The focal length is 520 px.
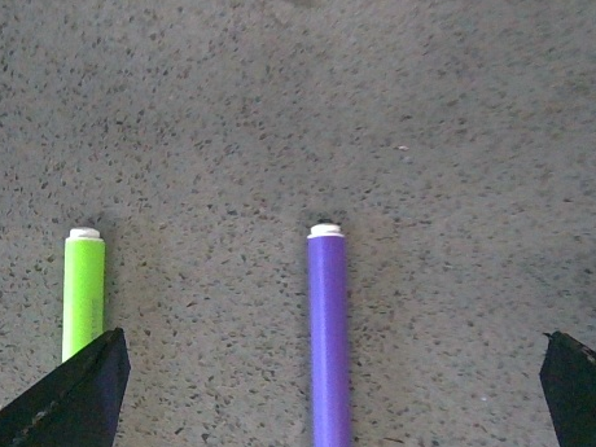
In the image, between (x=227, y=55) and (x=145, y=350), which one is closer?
(x=145, y=350)

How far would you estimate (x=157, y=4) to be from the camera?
9.39 inches

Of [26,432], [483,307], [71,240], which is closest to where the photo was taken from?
[26,432]

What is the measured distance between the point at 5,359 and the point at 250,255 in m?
0.107

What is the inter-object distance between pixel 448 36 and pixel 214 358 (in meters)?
0.182

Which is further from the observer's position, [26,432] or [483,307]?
[483,307]

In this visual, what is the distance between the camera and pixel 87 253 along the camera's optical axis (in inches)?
7.86

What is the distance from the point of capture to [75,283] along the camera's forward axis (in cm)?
19.7

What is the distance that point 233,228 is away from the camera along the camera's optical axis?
8.66 inches

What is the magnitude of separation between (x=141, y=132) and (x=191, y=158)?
0.025 meters

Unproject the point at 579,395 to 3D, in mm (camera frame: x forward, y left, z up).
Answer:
(89, -49, -30)

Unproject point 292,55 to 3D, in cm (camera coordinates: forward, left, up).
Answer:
(23.9, 0.3, 7.7)

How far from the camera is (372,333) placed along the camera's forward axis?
0.712ft

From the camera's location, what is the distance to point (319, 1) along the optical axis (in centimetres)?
24.5

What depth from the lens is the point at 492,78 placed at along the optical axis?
245 mm

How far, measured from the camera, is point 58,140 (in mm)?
221

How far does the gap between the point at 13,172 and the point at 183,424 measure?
0.128 meters

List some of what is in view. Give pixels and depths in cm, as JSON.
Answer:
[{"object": "purple pen", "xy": [328, 367], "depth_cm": 20.2}]
